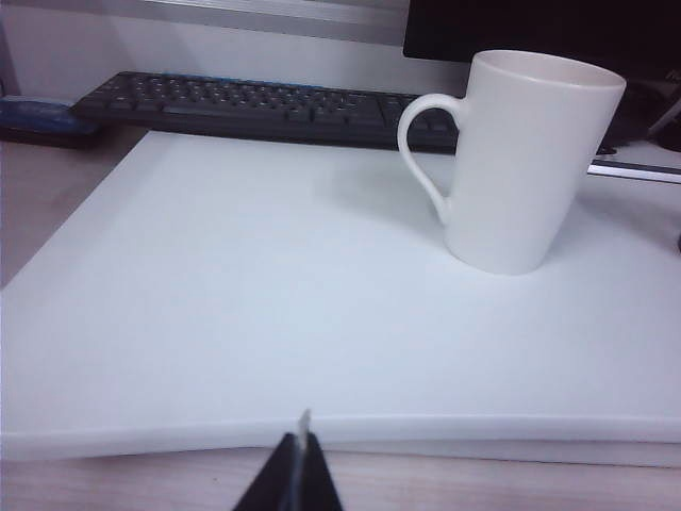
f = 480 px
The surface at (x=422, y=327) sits 27.0 centimetres from the camera.
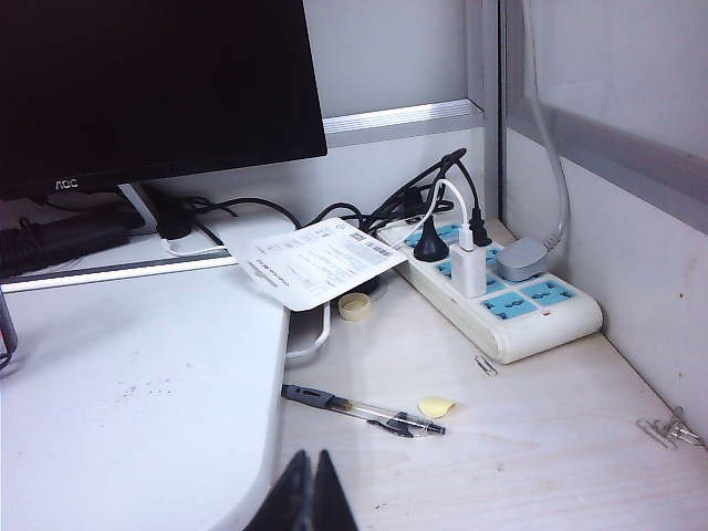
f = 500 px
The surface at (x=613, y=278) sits 40.7 centimetres from the camera.
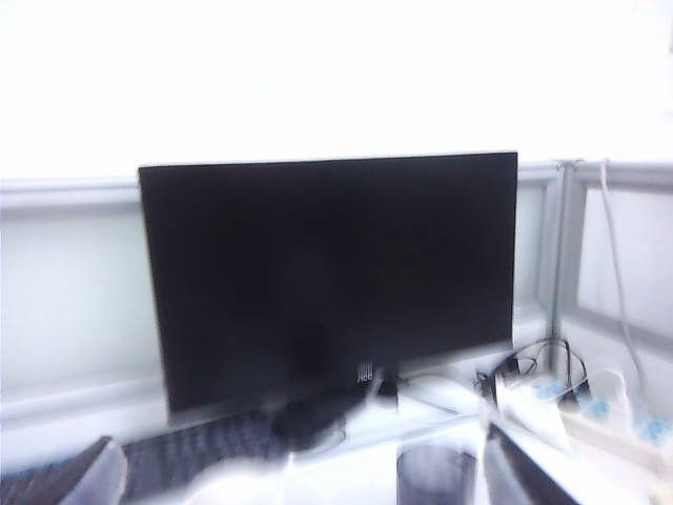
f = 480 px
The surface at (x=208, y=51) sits 64.5 centimetres from the camera.
